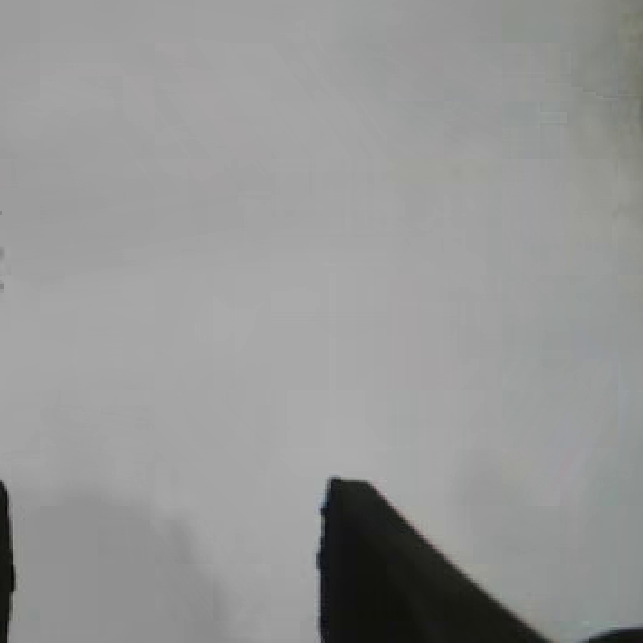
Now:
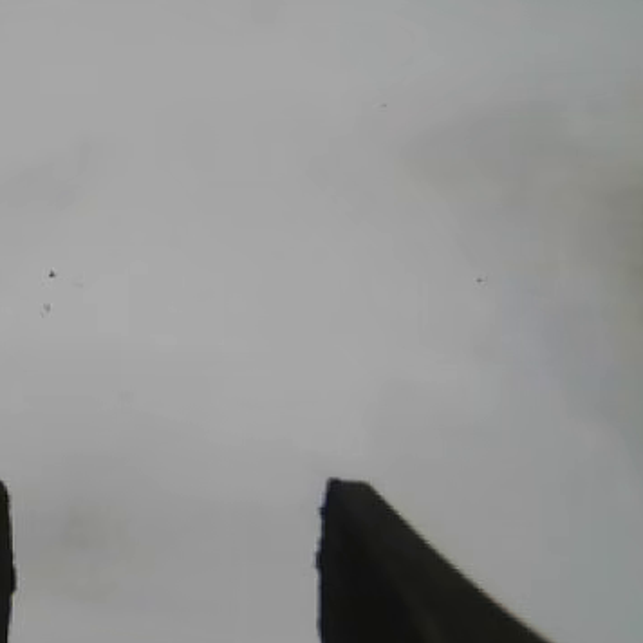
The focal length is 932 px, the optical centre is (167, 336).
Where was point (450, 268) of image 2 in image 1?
[415, 121]
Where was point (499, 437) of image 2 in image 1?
[478, 330]
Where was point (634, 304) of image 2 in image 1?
[624, 140]
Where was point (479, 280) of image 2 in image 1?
[449, 133]
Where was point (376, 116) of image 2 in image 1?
out of view
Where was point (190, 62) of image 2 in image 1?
out of view
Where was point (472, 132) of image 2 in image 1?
out of view
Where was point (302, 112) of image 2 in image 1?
out of view
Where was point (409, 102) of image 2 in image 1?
out of view
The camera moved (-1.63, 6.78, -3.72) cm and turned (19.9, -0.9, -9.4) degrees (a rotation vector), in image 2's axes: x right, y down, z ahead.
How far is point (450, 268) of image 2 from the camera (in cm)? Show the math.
In image 1: (415, 121)
Lens distortion: small
Without the rotation = (415, 121) rotated by (-19.9, 0.9, 9.4) degrees = (433, 492)
Disparity in y = 492 - 268 = 224 px
Pixels from centre = 492 - 336 = 156 px
Depth = (focal length × move down - pixels from centre × move ahead) / disparity = (932 × 6.78 - 156 × (-3.72)) / 224 = (6318.96 - (-580.32)) / 224 = 6899.28 / 224 = 30.8 cm
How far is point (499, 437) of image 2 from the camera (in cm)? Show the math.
In image 1: (478, 330)
Lens distortion: small
Without the rotation = (478, 330) rotated by (-19.9, 0.9, 9.4) degrees = (486, 724)
Disparity in y = 724 - 437 = 287 px
Pixels from centre = 724 - 336 = 388 px
Depth = (focal length × move down - pixels from centre × move ahead) / disparity = (932 × 6.78 - 388 × (-3.72)) / 287 = (6318.96 - (-1443.36)) / 287 = 7762.32 / 287 = 27.0 cm
